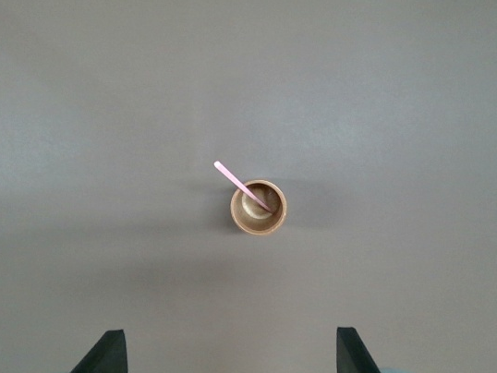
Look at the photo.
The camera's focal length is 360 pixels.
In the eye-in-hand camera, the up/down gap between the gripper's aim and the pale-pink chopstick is 46 mm up.
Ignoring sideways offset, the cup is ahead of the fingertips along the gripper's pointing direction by 433 mm.
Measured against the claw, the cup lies right.
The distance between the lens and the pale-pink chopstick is 522 mm.
